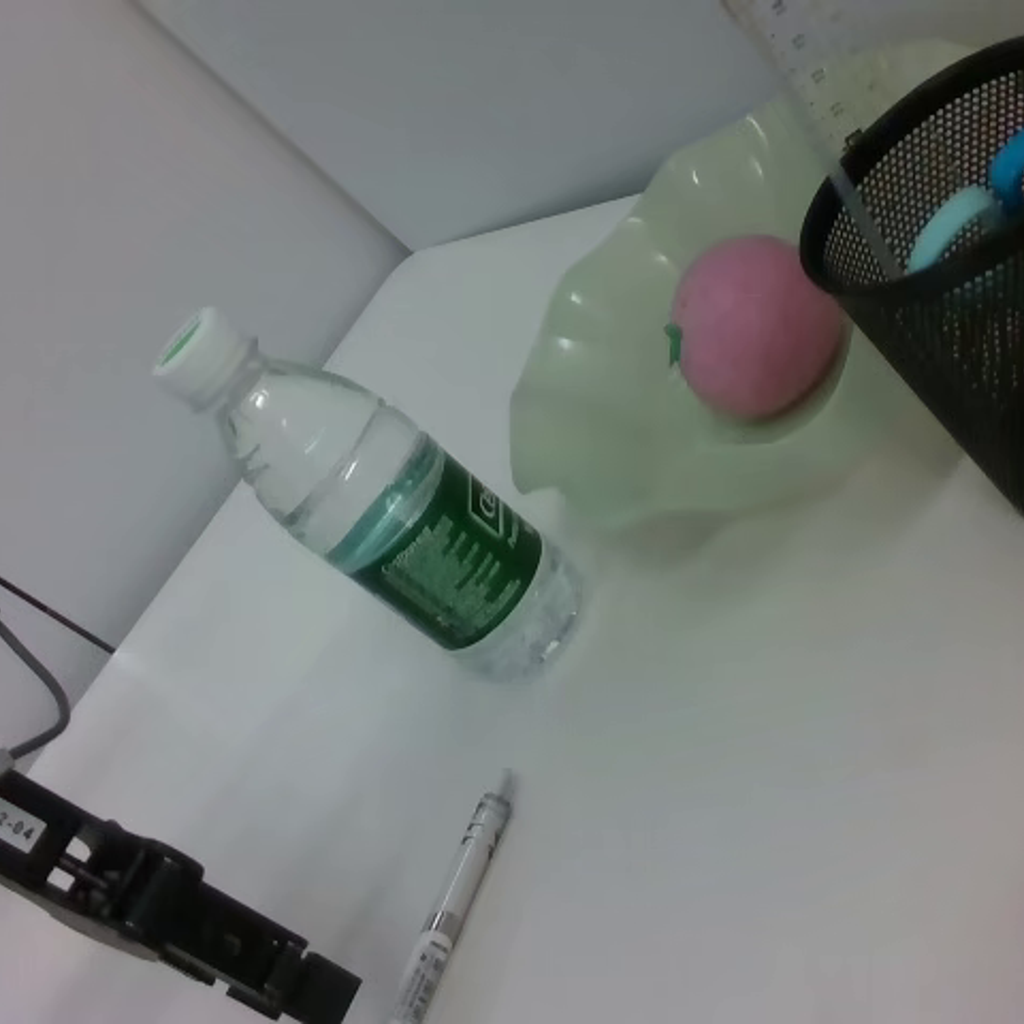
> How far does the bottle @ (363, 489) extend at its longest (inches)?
7.0 inches or so.
